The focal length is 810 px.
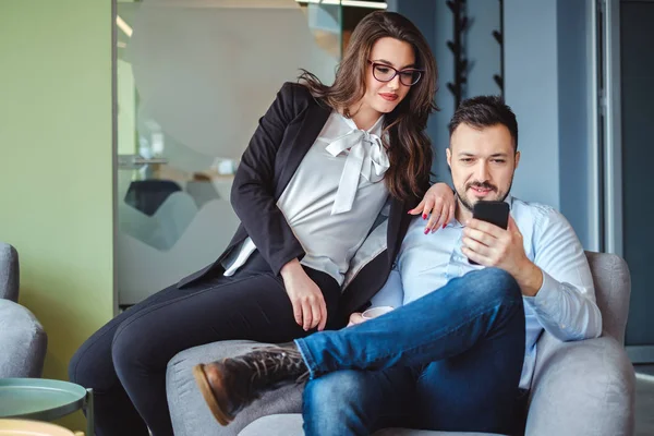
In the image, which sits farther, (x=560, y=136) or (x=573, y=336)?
(x=560, y=136)

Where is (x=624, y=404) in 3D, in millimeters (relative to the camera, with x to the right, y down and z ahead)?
(569, 358, 1544)

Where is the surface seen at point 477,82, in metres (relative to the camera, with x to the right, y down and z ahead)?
(1.07, -0.96, 5.72)

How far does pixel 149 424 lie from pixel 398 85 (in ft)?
3.56

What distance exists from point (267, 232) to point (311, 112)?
380 mm

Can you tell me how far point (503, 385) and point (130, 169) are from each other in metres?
3.91

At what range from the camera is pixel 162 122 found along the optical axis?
5.23 m

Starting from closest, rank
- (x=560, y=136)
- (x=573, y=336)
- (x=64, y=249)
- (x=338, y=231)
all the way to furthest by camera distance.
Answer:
(x=573, y=336) → (x=338, y=231) → (x=64, y=249) → (x=560, y=136)

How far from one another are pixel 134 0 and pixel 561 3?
263 cm

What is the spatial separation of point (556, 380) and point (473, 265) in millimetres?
419

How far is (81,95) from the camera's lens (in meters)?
3.11

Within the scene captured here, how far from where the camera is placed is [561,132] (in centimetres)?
451

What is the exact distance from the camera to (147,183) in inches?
206

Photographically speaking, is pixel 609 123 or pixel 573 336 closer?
pixel 573 336

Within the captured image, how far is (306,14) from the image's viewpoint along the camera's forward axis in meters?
5.32

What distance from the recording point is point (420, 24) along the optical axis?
6.35 metres

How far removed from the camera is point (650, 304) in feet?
15.7

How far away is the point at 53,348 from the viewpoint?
3.06 m

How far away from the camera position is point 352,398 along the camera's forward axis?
159cm

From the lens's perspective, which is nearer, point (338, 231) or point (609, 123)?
point (338, 231)

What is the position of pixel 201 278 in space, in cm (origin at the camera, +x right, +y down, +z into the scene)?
(-34, 16, 216)

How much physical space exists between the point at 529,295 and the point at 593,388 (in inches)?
10.0

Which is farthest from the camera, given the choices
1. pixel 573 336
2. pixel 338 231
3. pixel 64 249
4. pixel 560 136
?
pixel 560 136
